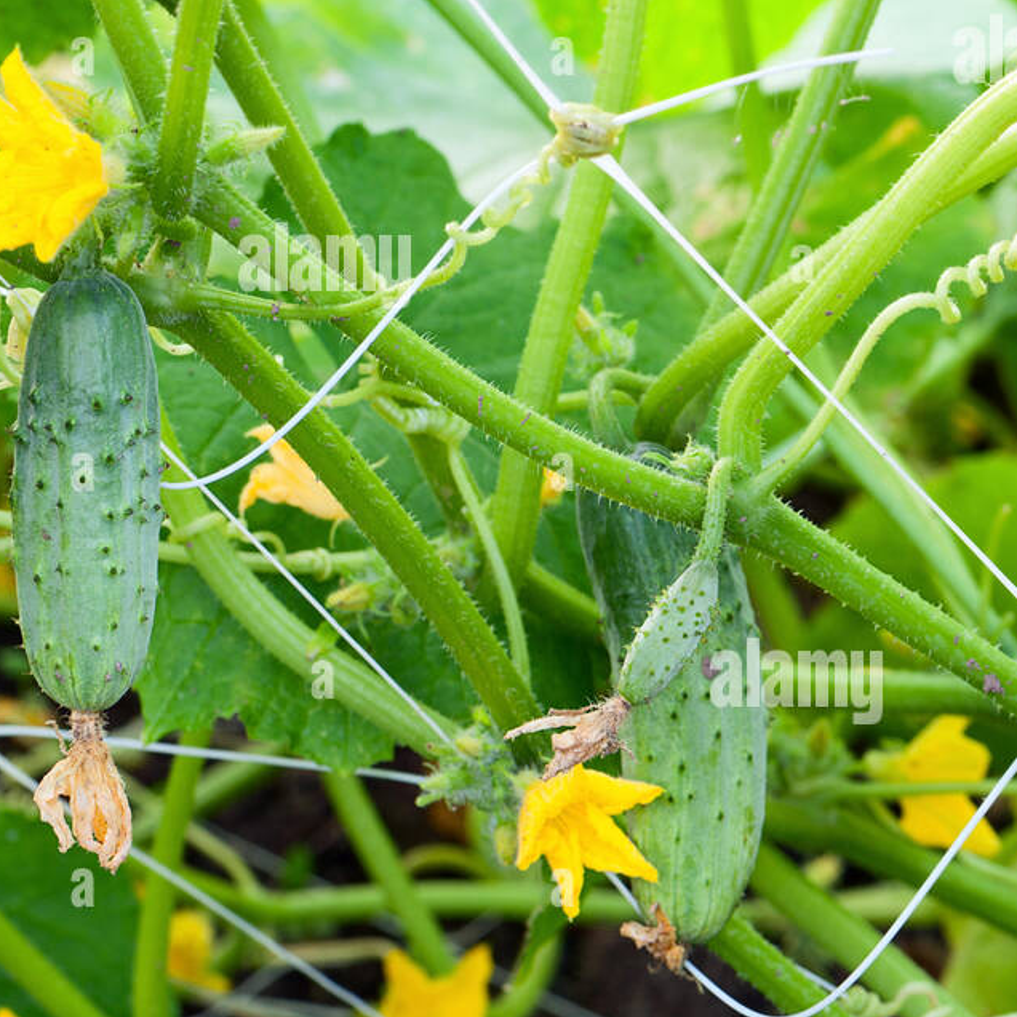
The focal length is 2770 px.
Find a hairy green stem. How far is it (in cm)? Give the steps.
Pixel: (374, 517)
Opposite edges: (210, 317), (531, 717)
Size in pixels = √((531 - 210)² + (717 - 317)²) = 513 px
True size ≈ 10.8 cm
Depth = focal length · true size / size in pixels = 2770 · 10.8 / 513 = 58.3 cm
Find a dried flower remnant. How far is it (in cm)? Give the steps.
Pixel: (88, 797)
Opposite edges: (72, 712), (107, 872)
Size in pixels = √((107 - 72)² + (872 - 712)²) = 164 px
True size ≈ 3.1 cm
Depth = focal length · true size / size in pixels = 2770 · 3.1 / 164 = 52.4 cm
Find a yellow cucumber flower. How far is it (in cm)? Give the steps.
Pixel: (24, 168)
Opposite edges: (15, 48), (43, 261)
Size in pixels = √((43 - 15)² + (261 - 48)²) = 215 px
True size ≈ 3.9 cm
Depth = focal length · true size / size in pixels = 2770 · 3.9 / 215 = 50.2 cm
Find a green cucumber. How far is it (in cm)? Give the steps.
Pixel: (681, 717)
Opposite edges: (637, 450), (717, 931)
Size in pixels = √((717 - 637)² + (931 - 450)²) = 488 px
True size ≈ 10.1 cm
Depth = focal length · true size / size in pixels = 2770 · 10.1 / 488 = 57.3 cm
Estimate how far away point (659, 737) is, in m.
0.572
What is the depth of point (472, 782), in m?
0.610
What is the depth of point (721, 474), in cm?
56.1
